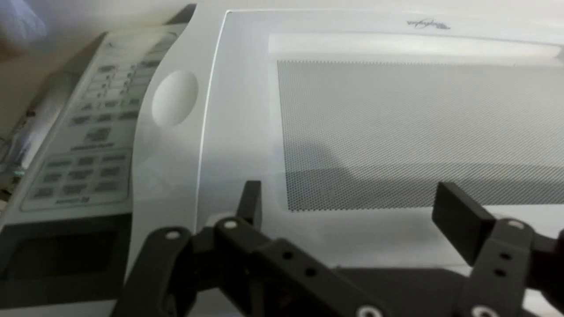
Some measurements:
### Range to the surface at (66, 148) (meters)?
~0.219 meters

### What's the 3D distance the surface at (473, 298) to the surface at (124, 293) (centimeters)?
~8.5 centimeters

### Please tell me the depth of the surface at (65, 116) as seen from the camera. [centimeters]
~24.2 centimeters

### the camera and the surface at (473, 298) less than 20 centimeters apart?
Yes

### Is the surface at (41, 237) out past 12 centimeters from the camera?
Yes

